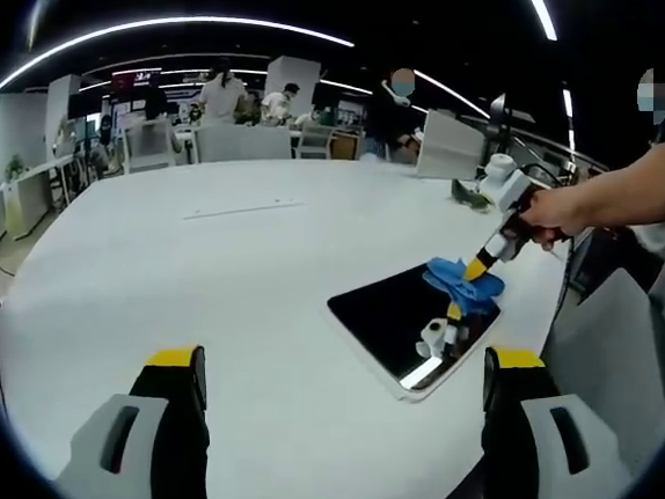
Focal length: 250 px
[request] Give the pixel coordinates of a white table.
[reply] 250,290
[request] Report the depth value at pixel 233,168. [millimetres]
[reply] Roughly 993 mm.
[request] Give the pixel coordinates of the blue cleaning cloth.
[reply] 460,283
